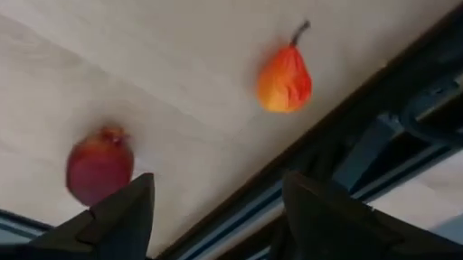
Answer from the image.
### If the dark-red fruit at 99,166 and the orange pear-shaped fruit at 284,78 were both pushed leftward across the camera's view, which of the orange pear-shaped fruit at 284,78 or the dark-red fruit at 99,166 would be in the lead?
The dark-red fruit

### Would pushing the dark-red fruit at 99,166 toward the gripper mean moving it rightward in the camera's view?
Yes

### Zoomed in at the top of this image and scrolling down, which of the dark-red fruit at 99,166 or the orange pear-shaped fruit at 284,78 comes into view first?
The orange pear-shaped fruit

